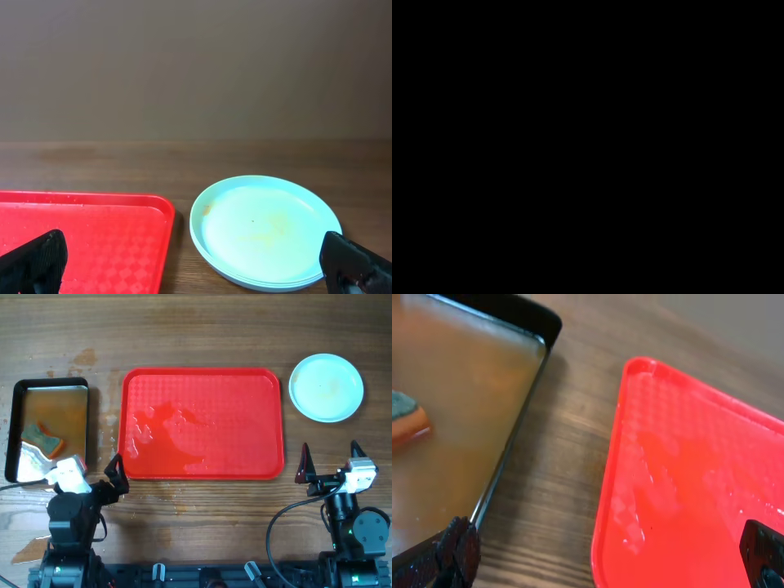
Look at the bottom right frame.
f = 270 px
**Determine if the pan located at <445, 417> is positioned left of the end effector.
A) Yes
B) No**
A) Yes

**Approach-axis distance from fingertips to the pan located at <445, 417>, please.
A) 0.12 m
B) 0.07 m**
A) 0.12 m

